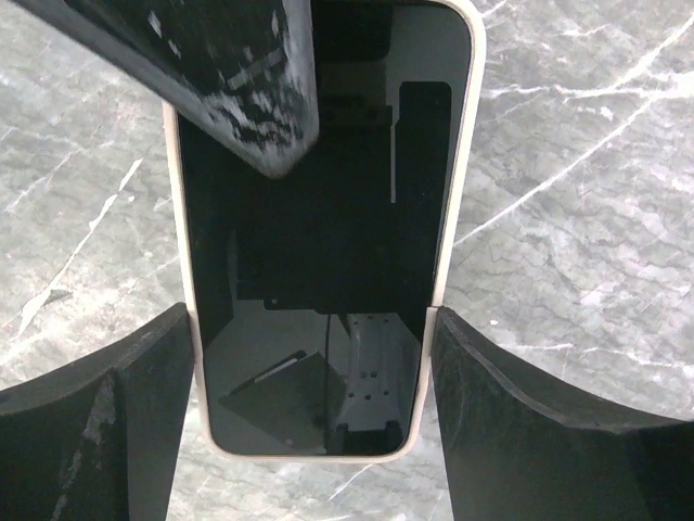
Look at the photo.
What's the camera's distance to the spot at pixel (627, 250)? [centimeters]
27.1
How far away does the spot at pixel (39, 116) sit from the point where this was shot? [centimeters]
24.6
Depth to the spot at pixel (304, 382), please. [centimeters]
14.9
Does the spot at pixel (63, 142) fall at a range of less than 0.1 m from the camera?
Nope
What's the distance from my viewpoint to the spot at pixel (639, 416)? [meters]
0.071
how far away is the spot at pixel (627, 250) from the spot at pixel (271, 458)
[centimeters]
22.7
